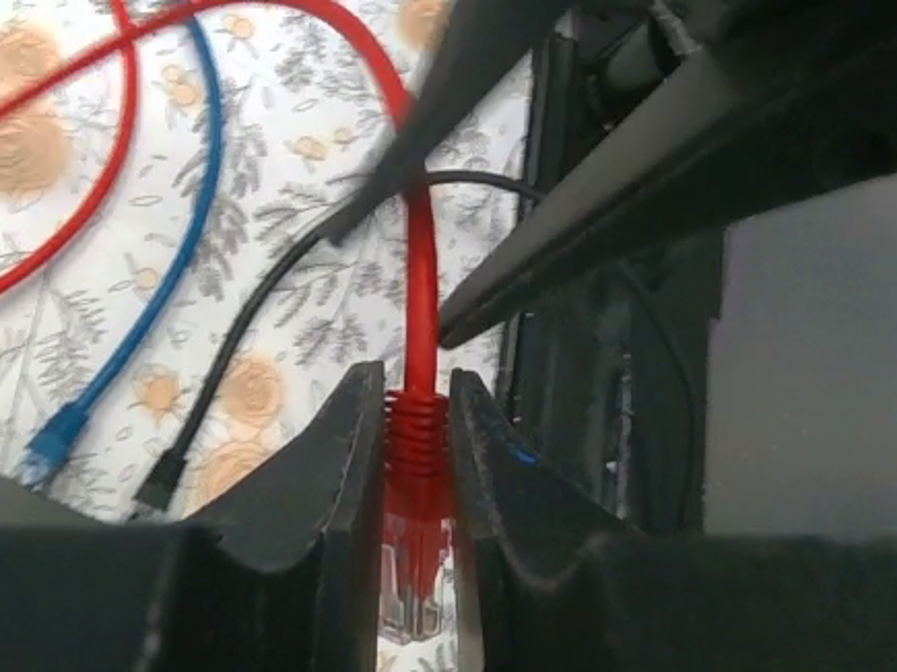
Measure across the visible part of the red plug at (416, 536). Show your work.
True size: about 4.4 cm
Endpoints: (413, 640), (422, 395)
Apparent size = sqrt((422 - 413)^2 + (640 - 395)^2) = 245 px
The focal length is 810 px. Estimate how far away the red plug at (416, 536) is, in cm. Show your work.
Distance = focal length * true size / apparent size = 810 * 4.4 / 245 = 14.5 cm
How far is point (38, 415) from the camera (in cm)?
30.9
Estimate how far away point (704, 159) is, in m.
0.111
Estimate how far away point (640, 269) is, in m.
0.441
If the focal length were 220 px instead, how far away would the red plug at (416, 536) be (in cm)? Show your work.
Distance = focal length * true size / apparent size = 220 * 4.4 / 245 = 4.0 cm
